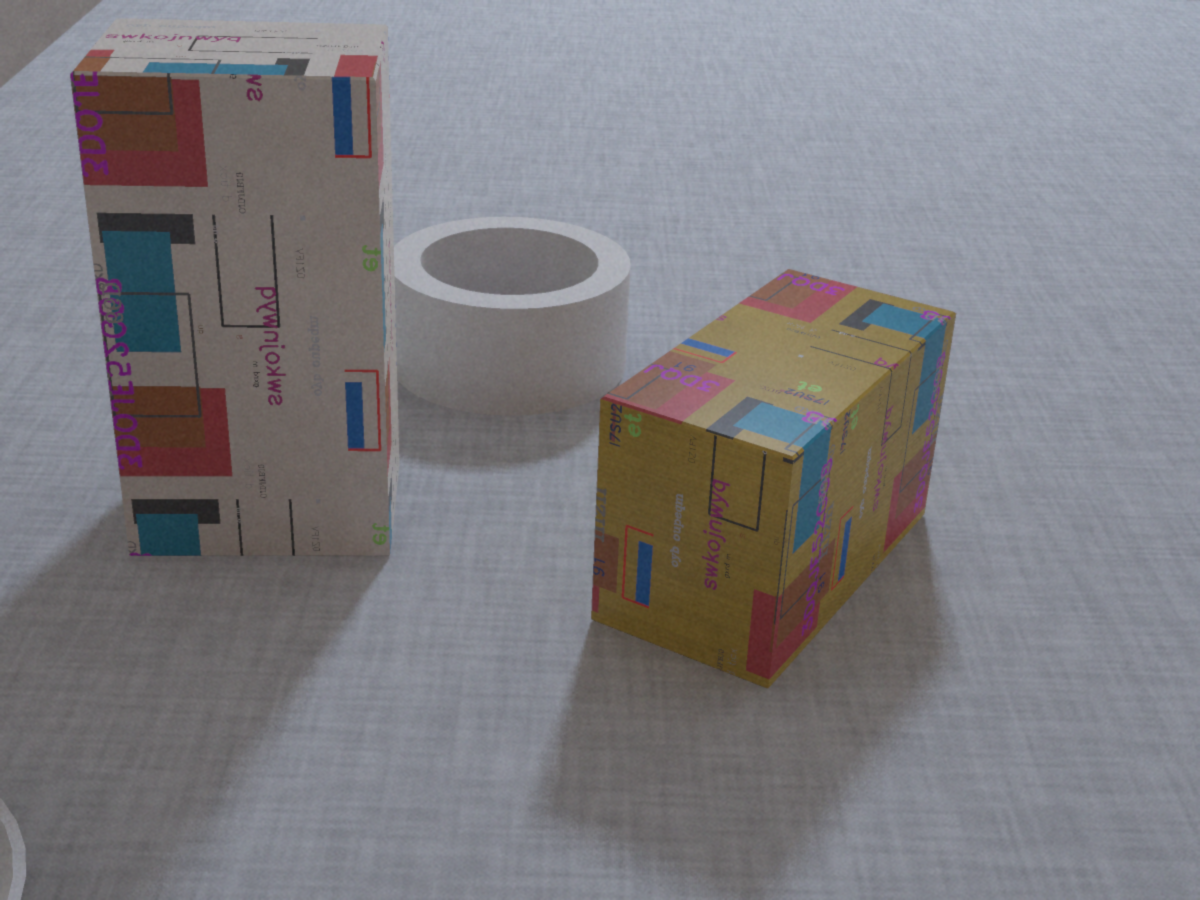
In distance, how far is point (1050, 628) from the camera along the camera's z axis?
1.760ft

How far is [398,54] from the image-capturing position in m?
1.136

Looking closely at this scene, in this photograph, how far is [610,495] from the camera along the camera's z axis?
0.504 meters

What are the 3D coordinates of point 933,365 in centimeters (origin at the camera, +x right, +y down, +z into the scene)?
(11.6, -2.9, 55.3)

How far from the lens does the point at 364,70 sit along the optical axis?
1.588 feet

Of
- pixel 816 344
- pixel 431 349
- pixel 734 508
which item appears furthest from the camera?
pixel 431 349

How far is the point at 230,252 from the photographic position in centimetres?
50.2

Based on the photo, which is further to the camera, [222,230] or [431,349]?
[431,349]

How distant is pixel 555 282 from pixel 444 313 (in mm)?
91

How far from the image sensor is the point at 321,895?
416mm

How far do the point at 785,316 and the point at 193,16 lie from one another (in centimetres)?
80.8

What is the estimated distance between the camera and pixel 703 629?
50.5cm

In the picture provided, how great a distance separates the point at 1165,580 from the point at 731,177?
0.436 m

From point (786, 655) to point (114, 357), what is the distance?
23.7 centimetres

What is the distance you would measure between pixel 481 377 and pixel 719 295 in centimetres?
17.1

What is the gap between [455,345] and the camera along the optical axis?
0.646 m

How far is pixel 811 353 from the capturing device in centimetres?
52.3

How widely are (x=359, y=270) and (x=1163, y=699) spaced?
289mm

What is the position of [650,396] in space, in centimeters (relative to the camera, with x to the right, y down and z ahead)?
(1.6, -1.6, 49.1)

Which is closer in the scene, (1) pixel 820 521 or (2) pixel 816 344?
(1) pixel 820 521

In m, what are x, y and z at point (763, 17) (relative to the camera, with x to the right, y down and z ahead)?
(0.131, -0.346, 1.273)

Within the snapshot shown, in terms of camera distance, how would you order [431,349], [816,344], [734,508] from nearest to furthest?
[734,508] → [816,344] → [431,349]
